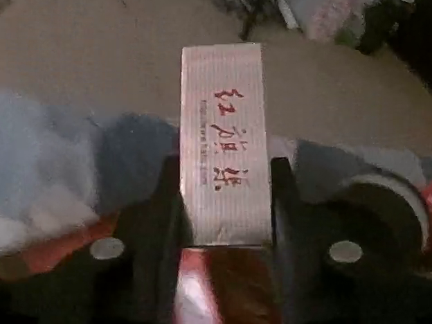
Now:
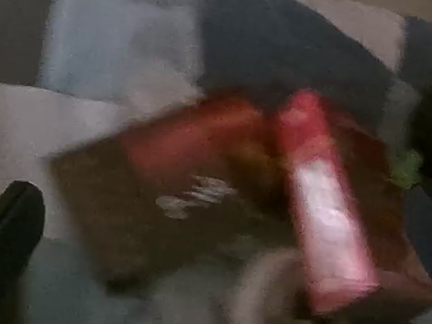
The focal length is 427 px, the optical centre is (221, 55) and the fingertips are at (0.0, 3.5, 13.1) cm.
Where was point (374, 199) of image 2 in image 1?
[247, 306]
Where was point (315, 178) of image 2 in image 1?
[190, 287]
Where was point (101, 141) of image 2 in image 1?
[6, 253]
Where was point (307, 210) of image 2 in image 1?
[183, 314]
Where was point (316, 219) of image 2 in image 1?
[187, 322]
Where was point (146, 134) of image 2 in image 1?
[44, 250]
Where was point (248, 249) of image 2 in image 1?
out of view
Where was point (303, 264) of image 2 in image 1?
out of view
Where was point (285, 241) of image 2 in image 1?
out of view
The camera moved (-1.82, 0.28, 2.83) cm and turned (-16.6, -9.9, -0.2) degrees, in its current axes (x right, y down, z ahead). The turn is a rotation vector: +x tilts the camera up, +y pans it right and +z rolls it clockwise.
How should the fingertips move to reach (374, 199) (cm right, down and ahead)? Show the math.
Same point in image 1: (247, 306)
Lens distortion: too large to triangulate
Depth by eye: about 14.4 cm
Right of the camera: about 5.7 cm
Down from the camera: about 5.3 cm
From the fingertips = (right, down, depth) - fingertips = (5.7, 5.3, 14.4) - (0.0, 3.5, 13.1) = (5.7, 1.8, 1.3) cm
If I closed now, would that point be between the fingertips? no
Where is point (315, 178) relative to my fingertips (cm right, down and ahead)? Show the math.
Same point in image 1: (190, 287)
Lens distortion: too large to triangulate
Depth by eye: about 14.6 cm
Right of the camera: about 3.4 cm
Down from the camera: about 4.5 cm
From the fingertips = (right, down, depth) - fingertips = (3.4, 4.5, 14.6) - (0.0, 3.5, 13.1) = (3.4, 1.0, 1.5) cm
If I closed now, would that point be between the fingertips? maybe
